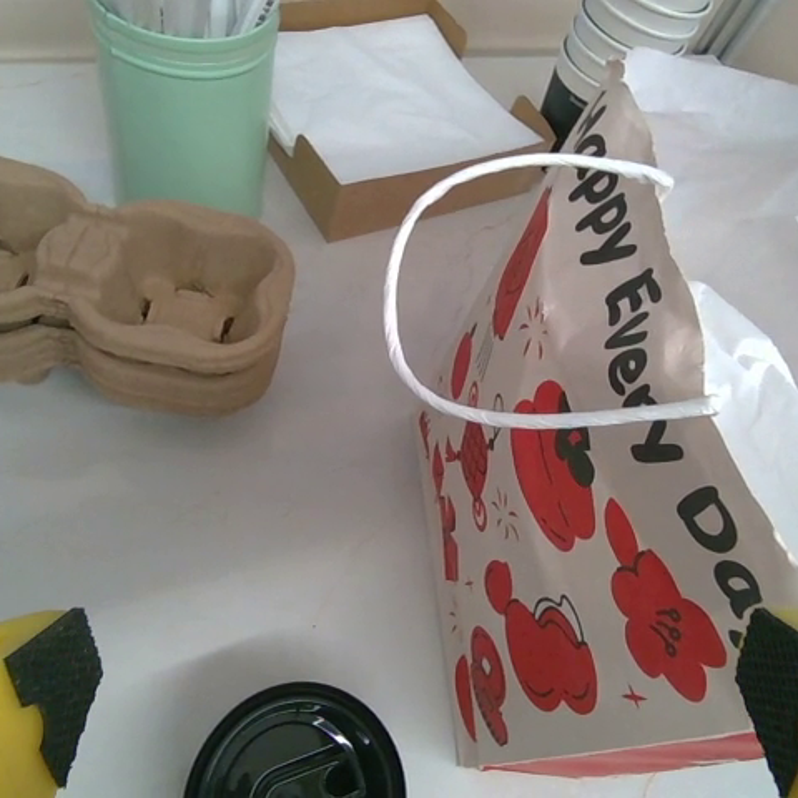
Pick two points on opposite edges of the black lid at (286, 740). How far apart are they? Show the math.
Actual span ≈ 7.8 cm
Edges: (208, 740), (391, 740)
Apparent span = 391 - 208 = 183 px
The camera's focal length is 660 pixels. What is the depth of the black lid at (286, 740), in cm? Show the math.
Distance from the camera = focal length * actual span / apparent span = 660 * 7.8 / 183 = 28.1 cm
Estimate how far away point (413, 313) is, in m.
0.481
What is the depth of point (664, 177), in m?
0.187
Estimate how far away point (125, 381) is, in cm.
32.8
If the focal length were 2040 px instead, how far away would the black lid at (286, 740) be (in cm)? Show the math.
Distance from the camera = focal length * actual span / apparent span = 2040 * 7.8 / 183 = 87.0 cm
